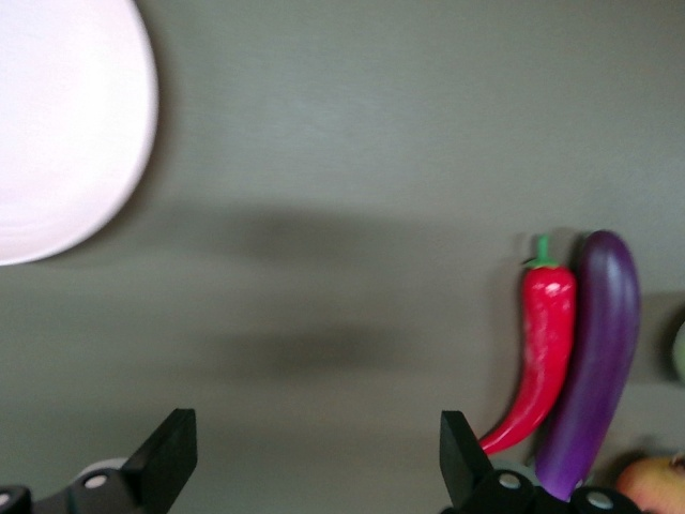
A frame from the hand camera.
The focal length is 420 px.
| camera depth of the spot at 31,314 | 10 inches |
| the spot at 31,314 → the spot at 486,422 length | 13 inches |
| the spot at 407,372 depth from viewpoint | 12 inches |
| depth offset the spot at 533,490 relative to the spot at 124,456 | -7 inches |
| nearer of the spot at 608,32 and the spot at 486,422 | the spot at 608,32 |
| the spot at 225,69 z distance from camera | 10 inches |
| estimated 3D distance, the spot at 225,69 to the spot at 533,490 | 10 inches |
